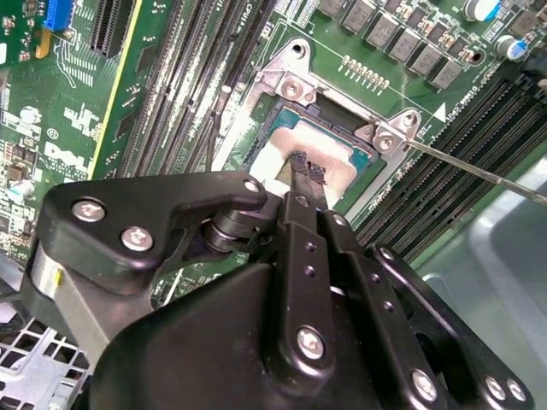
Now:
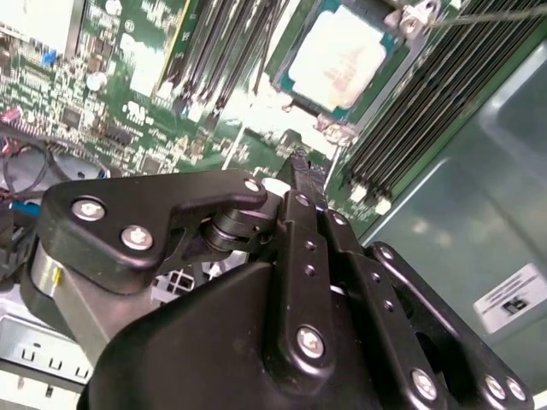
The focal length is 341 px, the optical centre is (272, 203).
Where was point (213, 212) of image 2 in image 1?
on the gripper
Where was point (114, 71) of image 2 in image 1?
[42, 178]
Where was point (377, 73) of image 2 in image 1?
[349, 187]
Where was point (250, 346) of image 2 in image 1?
on the gripper
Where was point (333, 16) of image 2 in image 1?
[292, 132]
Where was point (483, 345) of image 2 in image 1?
on the gripper
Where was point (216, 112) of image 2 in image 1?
hidden
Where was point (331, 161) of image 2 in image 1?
hidden
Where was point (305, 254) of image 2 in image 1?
on the gripper
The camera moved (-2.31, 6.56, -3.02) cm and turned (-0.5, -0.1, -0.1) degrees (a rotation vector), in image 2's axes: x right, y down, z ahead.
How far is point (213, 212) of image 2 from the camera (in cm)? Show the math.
Same point in image 1: it moves with the camera, so can't triangulate
Depth by eye ≈ 10.4 cm
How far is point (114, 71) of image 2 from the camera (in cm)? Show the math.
Same point in image 1: (42, 178)
Lens distortion: small
Without the rotation = (42, 178) rotated by (0.5, 0.1, 0.1) degrees = (43, 175)
Disparity in y = 175 - 71 = 104 px
Pixels from centre = 175 - 203 = -28 px
Depth = (focal length * move down - pixels from centre * move ahead) / disparity = (341 * 6.56 - (-28) * (-3.02)) / 104 = (2236.96 - 84.56) / 104 = 2152.4 / 104 = 20.7 cm
